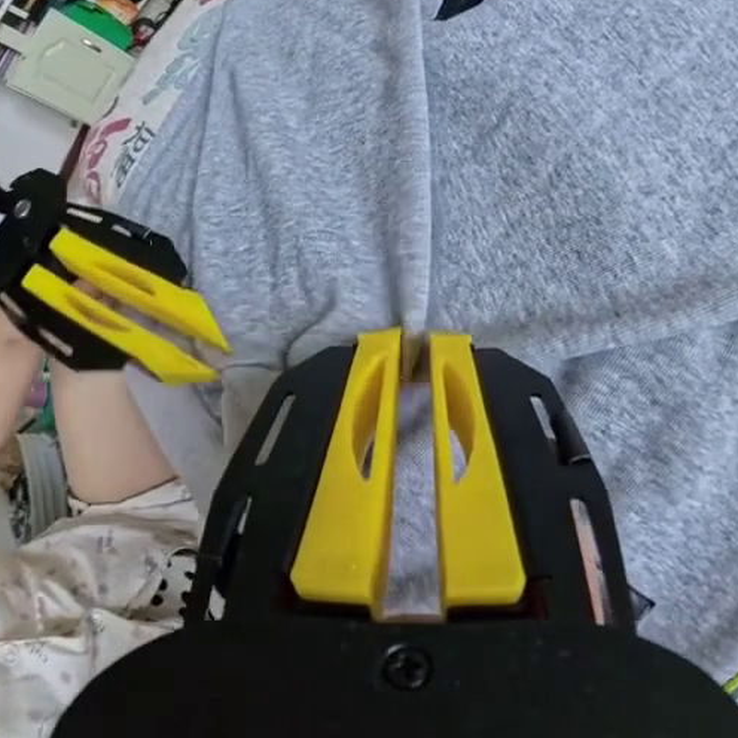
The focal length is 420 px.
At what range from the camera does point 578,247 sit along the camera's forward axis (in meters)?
0.184

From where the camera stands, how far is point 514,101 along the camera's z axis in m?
0.204

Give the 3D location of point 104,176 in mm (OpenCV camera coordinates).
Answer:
(-454, -316, 593)

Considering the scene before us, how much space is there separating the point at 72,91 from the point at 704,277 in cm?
283.7

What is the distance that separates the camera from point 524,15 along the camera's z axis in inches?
8.06

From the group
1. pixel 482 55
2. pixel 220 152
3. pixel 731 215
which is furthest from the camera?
pixel 220 152

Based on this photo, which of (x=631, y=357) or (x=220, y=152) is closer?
(x=631, y=357)

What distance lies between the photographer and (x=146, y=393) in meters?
0.390

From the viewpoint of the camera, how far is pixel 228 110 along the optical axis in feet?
1.187

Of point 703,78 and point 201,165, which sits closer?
point 703,78

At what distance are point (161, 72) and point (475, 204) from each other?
26.66 inches

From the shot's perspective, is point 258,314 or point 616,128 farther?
point 258,314

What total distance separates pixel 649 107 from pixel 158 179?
50.8 centimetres

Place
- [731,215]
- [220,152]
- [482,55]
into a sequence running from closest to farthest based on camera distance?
[731,215]
[482,55]
[220,152]

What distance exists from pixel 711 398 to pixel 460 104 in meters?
0.218

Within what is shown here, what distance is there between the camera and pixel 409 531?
22.9cm

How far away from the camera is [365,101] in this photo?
0.260 m

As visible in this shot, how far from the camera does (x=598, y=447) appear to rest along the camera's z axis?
17.8 cm

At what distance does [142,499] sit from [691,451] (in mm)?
590

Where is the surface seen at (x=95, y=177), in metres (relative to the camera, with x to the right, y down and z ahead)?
(-0.493, -0.329, 0.618)

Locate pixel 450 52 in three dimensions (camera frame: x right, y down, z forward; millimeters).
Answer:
(50, -208, 228)

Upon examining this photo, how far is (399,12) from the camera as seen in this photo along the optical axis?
0.814ft

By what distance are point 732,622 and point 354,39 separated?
45.0 centimetres
